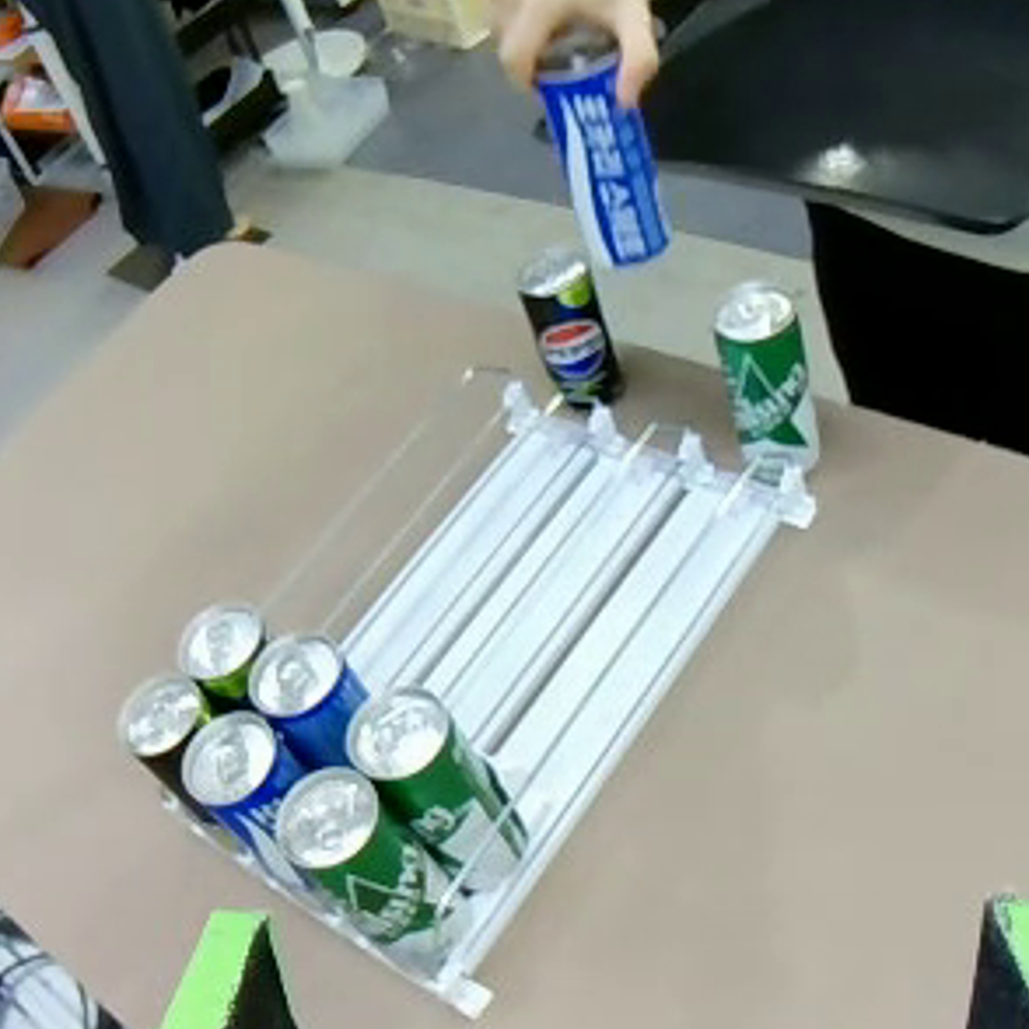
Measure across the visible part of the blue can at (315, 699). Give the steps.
Real size ~ 4.8 cm
Opposite edges: (277, 730), (352, 671)
Size in the image = sqrt((352 - 277)**2 + (730 - 671)**2) = 95 px
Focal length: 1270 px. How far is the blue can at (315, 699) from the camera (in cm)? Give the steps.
Depth = focal length * real size / size in the image = 1270 * 4.8 / 95 = 64.2 cm
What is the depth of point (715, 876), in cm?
65.8
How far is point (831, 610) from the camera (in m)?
0.75
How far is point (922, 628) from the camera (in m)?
0.73
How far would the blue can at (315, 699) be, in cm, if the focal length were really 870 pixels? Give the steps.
Depth = focal length * real size / size in the image = 870 * 4.8 / 95 = 44.0 cm
